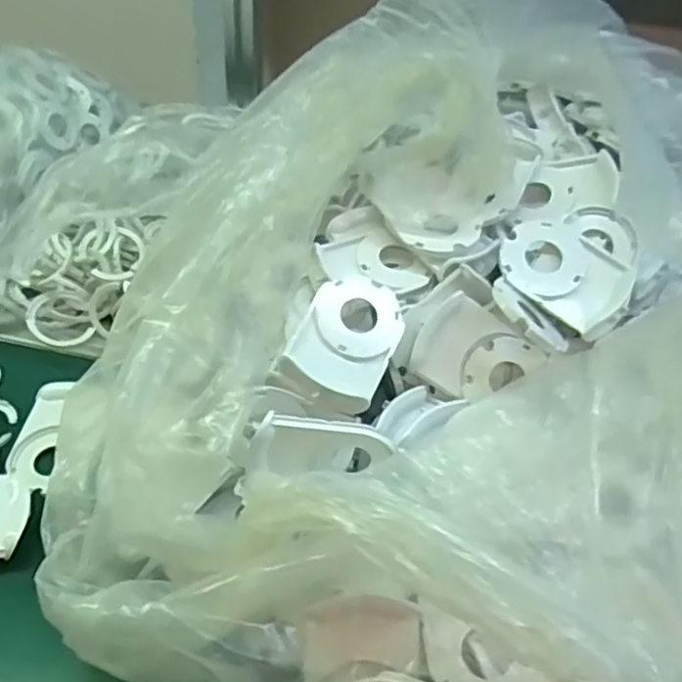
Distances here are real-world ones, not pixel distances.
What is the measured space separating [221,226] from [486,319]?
0.563 feet

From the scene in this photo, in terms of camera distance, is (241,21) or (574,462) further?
(241,21)

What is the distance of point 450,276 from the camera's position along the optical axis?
41.7 centimetres

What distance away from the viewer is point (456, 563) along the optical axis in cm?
26.1

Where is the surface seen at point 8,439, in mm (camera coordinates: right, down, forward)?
(-232, 69, 454)

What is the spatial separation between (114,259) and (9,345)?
0.378 feet

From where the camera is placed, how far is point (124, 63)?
2.09 metres

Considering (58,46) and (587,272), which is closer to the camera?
(587,272)

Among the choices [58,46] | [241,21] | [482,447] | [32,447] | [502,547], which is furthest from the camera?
[58,46]

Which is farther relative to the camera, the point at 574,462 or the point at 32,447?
the point at 32,447

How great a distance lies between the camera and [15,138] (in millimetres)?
581

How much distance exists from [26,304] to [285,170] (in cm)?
27.2

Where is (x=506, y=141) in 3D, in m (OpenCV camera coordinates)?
(0.107, -0.129, 0.422)

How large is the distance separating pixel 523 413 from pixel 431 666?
5.22 inches

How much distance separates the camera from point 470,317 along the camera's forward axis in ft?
1.32

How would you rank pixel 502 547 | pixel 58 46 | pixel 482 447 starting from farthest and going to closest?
1. pixel 58 46
2. pixel 482 447
3. pixel 502 547

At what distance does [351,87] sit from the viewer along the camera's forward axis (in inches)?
15.84

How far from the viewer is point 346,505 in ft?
0.94

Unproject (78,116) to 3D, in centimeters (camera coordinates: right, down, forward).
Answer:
(-26.2, -22.4, 64.9)

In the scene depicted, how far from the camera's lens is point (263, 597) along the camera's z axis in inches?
12.55

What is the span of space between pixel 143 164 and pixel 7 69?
0.647 ft

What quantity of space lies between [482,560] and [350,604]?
8.5 cm

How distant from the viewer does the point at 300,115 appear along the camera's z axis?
0.38 meters
